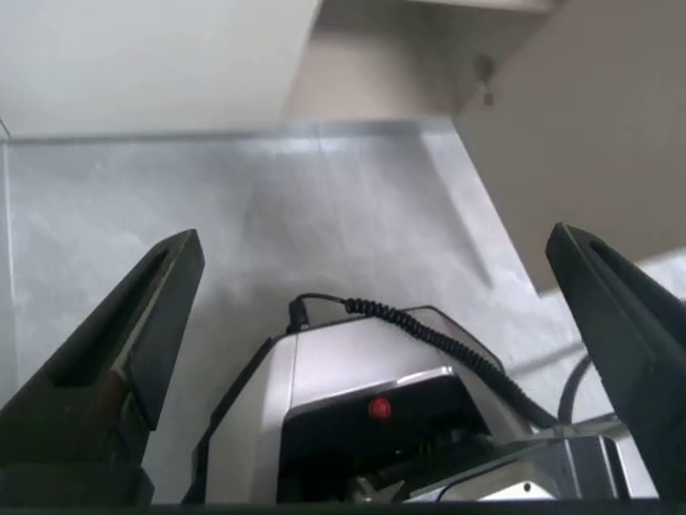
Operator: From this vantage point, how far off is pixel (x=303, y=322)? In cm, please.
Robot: 63.4 cm
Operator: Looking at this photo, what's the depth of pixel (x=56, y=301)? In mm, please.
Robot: 730 mm
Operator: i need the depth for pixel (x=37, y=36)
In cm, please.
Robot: 50.6 cm
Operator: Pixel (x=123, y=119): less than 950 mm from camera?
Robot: yes
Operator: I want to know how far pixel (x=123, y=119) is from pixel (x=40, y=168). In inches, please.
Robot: 8.3 in
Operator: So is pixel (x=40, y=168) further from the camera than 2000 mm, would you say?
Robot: no
